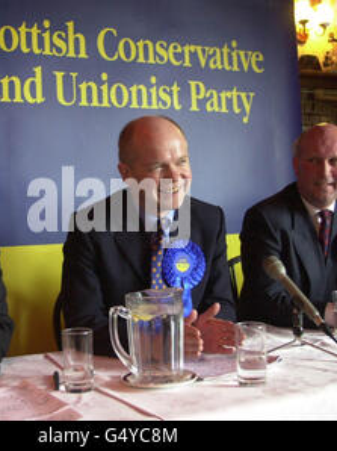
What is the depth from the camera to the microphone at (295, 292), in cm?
152.1
